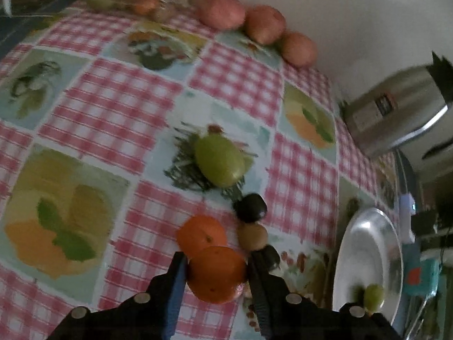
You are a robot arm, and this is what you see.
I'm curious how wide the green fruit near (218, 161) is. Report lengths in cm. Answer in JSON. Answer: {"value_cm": 5.1}
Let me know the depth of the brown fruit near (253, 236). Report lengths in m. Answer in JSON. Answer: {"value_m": 0.185}
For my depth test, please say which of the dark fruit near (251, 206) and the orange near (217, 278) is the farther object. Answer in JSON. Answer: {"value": "dark fruit"}
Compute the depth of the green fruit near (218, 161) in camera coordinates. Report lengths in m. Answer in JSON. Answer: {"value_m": 0.178}
